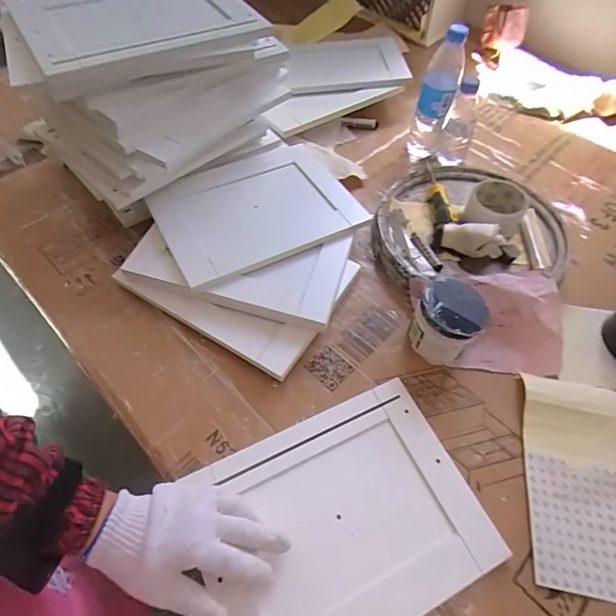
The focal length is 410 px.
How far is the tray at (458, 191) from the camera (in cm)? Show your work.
Edges: (371, 230), (565, 226)
Physical size ≈ 30.0 cm
Apparent size = √((565 - 371)² + (230 - 226)²) = 194 px
Distance from the camera = focal length × physical size / apparent size = 410 × 30.0 / 194 = 63.4 cm
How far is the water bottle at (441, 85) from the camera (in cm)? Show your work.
Edges: (460, 23), (413, 164)
Physical size ≈ 25.1 cm
Apparent size = √((460 - 413)² + (164 - 23)²) = 149 px
Distance from the camera = focal length × physical size / apparent size = 410 × 25.1 / 149 = 69.1 cm
